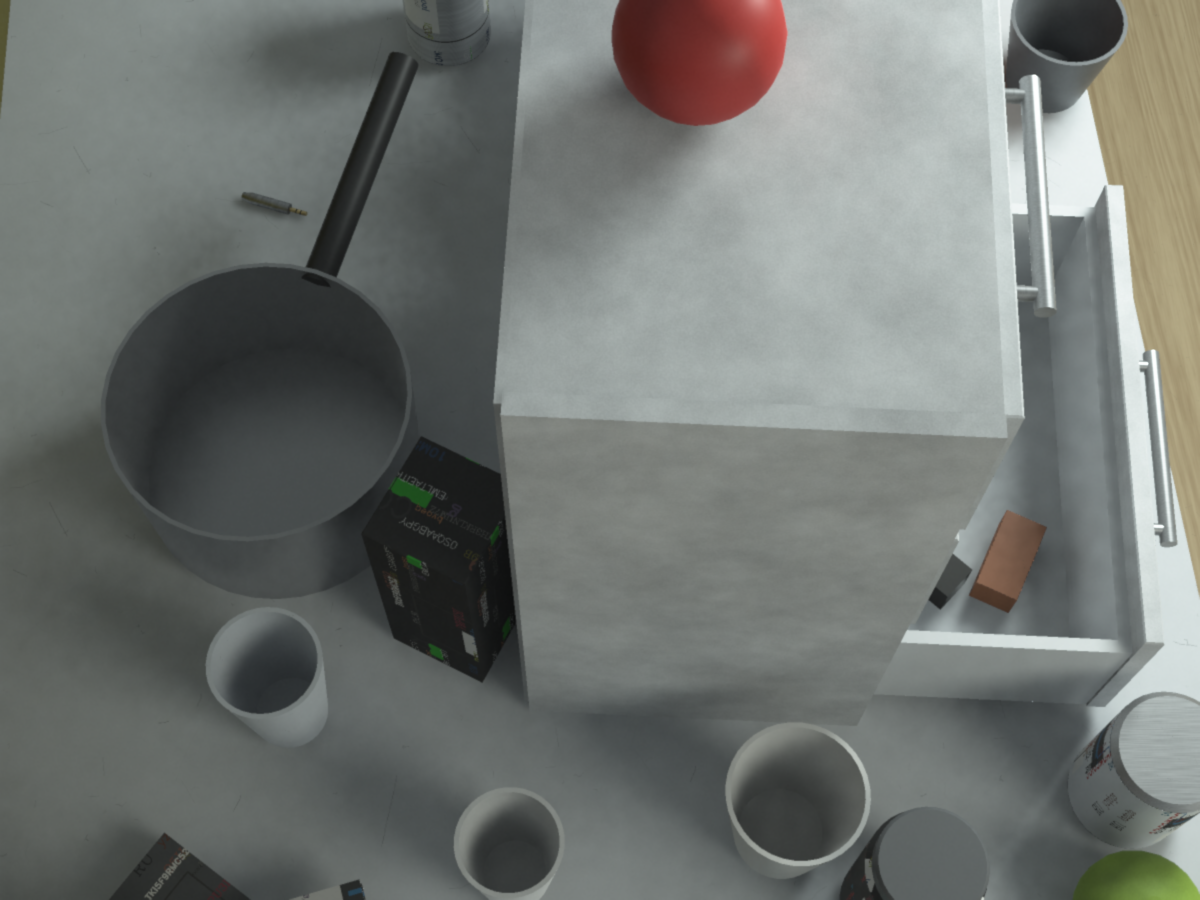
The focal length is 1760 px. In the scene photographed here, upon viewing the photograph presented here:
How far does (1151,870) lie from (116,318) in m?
0.80

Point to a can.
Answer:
[1140,772]

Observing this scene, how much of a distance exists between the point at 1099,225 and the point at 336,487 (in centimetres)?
55.1

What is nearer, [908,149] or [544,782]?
[908,149]

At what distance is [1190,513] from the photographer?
1947mm

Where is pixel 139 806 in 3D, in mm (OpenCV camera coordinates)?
(-298, 231, 1137)

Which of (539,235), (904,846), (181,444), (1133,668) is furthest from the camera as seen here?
(181,444)

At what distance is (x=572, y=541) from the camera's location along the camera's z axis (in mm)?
884

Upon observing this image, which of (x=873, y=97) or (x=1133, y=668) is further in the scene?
(x=1133, y=668)

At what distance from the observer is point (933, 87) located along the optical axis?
827mm

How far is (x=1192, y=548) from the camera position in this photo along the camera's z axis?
1929mm

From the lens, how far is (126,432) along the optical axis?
117.7 centimetres

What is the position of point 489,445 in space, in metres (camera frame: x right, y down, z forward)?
(-0.078, -0.003, 1.246)

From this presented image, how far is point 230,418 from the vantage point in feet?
4.10

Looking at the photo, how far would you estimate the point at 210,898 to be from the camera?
3.573ft

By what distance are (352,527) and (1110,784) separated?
1.631 feet

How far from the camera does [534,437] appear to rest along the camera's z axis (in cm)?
77.2

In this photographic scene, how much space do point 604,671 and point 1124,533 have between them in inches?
13.13
